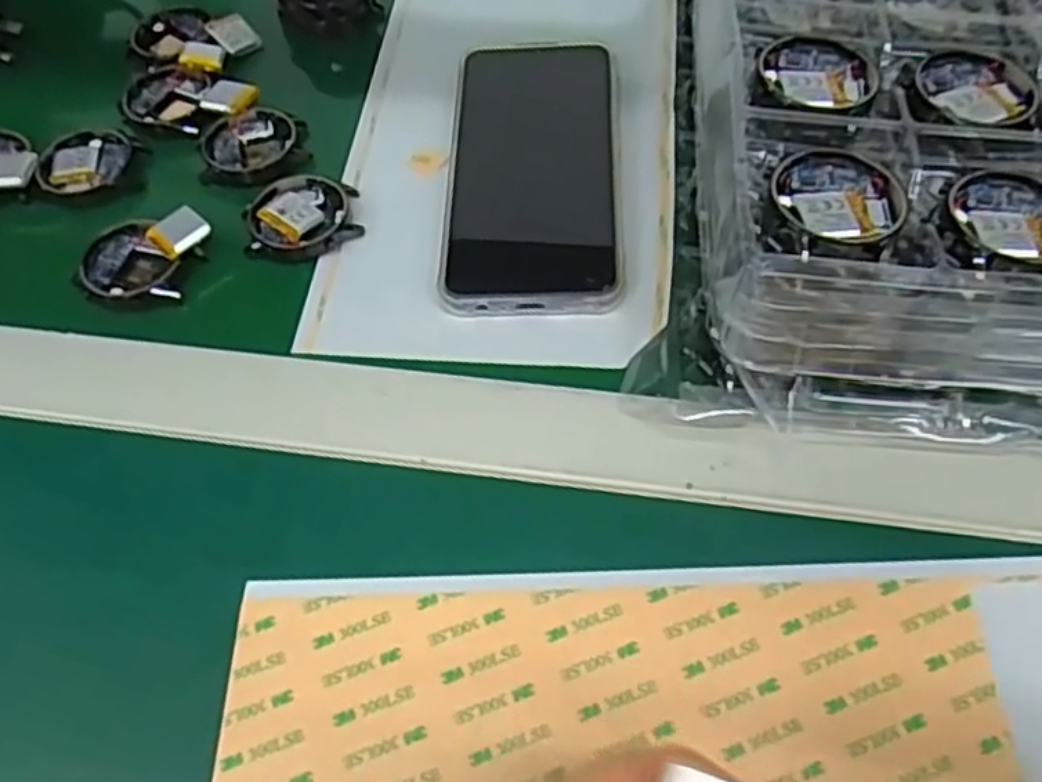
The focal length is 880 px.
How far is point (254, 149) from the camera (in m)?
0.42
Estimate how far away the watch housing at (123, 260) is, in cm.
38.7
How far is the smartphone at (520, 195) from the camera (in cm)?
40.4
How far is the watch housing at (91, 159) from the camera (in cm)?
42.6
